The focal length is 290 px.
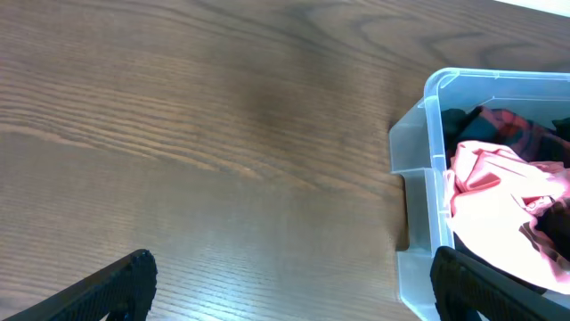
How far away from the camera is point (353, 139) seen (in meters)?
0.397

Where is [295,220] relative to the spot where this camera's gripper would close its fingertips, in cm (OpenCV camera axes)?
(1.1, 4.2, 27.5)

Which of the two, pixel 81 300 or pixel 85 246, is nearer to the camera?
pixel 81 300

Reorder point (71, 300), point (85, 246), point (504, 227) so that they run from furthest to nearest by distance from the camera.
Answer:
point (85, 246)
point (504, 227)
point (71, 300)

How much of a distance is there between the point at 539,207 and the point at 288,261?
0.270 m

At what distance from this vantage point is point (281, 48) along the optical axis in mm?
410

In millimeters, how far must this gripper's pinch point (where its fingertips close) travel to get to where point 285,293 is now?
289

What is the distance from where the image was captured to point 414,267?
0.336 meters

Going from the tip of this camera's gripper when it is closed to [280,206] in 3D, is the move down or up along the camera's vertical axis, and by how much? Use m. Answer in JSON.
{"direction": "down", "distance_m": 0.024}

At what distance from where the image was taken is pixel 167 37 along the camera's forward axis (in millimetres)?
397

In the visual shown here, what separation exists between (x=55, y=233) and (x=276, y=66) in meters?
0.346

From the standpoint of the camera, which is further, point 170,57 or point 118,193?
point 170,57

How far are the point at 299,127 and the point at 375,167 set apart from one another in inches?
4.58

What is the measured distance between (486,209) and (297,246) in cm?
21.0

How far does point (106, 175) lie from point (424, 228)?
1.285 ft

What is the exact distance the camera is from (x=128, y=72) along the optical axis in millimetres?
383

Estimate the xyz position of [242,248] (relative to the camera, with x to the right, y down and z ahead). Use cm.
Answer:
(-5.5, 10.8, 35.8)

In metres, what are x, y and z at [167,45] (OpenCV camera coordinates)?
(-0.164, -0.160, 0.395)

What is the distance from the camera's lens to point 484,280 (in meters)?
0.070

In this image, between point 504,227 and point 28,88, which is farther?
point 28,88

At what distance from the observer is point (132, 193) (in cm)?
35.7

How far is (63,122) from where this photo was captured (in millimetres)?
363

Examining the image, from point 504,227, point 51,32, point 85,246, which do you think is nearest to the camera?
point 504,227

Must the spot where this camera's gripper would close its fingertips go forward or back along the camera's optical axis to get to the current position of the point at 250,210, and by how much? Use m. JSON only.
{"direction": "forward", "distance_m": 0.272}

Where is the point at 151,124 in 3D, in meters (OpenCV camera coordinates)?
(-0.175, -0.048, 0.373)

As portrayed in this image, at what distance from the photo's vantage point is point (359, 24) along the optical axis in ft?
1.409

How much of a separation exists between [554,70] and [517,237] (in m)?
0.334
